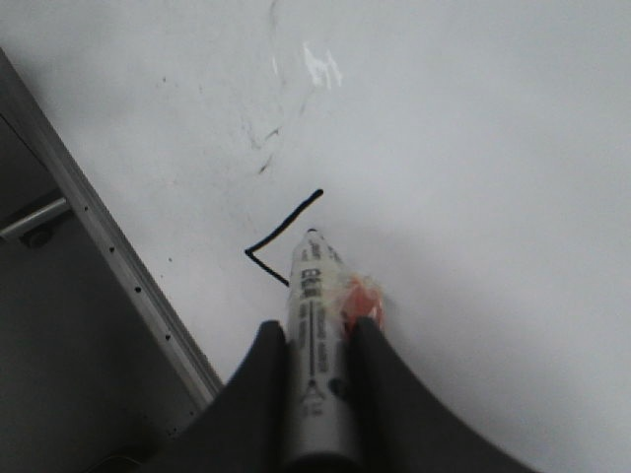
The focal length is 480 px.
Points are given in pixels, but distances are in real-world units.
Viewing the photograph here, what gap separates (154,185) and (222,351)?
0.09 metres

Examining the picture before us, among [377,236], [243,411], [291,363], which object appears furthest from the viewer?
[377,236]

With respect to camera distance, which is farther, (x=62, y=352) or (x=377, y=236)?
(x=62, y=352)

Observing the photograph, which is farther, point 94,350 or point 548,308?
point 94,350

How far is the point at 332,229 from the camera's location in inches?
7.62

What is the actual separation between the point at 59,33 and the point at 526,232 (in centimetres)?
29.1

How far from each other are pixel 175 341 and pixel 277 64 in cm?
14.2

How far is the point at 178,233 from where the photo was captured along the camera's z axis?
24.2 cm

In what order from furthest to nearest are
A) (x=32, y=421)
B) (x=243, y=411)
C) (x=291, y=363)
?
(x=32, y=421), (x=291, y=363), (x=243, y=411)

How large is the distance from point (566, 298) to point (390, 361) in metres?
0.08

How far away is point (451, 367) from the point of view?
169 mm

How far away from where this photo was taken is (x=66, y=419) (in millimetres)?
1111

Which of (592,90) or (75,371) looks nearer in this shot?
(592,90)

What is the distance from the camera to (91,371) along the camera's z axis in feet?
3.72

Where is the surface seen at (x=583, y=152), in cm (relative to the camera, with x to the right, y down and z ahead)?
(7.9, -2.2, 14.5)

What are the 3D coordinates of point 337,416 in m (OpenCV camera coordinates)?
(0.003, 0.034, 0.086)

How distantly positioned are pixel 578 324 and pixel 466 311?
0.109 feet

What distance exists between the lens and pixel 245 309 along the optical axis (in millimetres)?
220

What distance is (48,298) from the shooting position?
1.20 m

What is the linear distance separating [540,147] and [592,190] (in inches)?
0.77

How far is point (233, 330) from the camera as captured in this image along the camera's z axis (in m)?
0.23

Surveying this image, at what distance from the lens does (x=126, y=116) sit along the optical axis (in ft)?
0.85

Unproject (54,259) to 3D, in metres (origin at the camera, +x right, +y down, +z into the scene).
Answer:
(-0.668, 0.084, 1.228)
